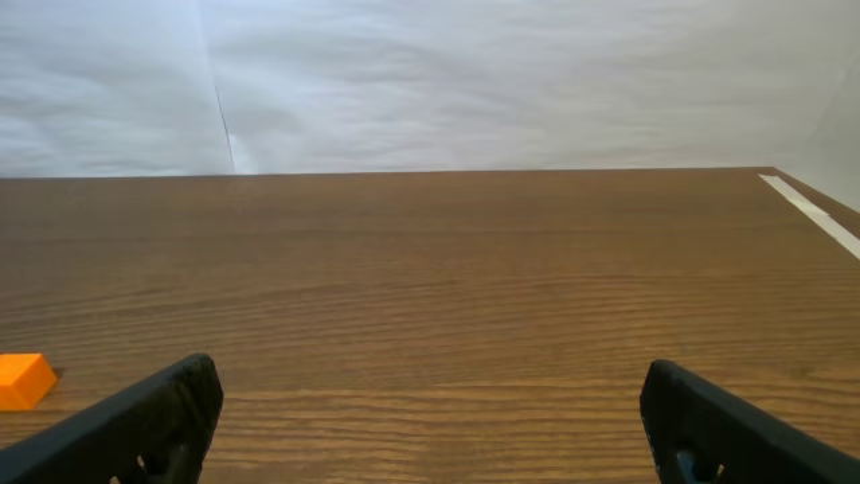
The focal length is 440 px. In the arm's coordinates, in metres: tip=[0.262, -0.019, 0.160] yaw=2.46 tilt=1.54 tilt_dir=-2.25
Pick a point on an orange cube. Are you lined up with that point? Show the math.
Orange cube: at (23, 381)
Where the gripper would land, going straight down: below the picture
Offset right in the picture ≈ -0.270 m
Offset up in the picture ≈ 0.131 m
Picture right, in the arm's axes = (cos(yaw), sin(yaw)) = (cos(2.46), sin(2.46)) = (-0.777, 0.630)
Picture up, in the arm's axes = (-sin(yaw), cos(yaw)) = (-0.630, -0.777)
Move = offset right * picture right + offset up * picture up = -0.270 * (-0.777, 0.630) + 0.131 * (-0.630, -0.777) = (0.127, -0.272) m
Target = tip + move = (0.262, -0.019) + (0.127, -0.272) = (0.389, -0.291) m
Distance to move = sqrt(0.127^2 + (-0.272)^2) = 0.300 m
Lined up (within 0.02 m)? 0.300 >= 0.02, so no
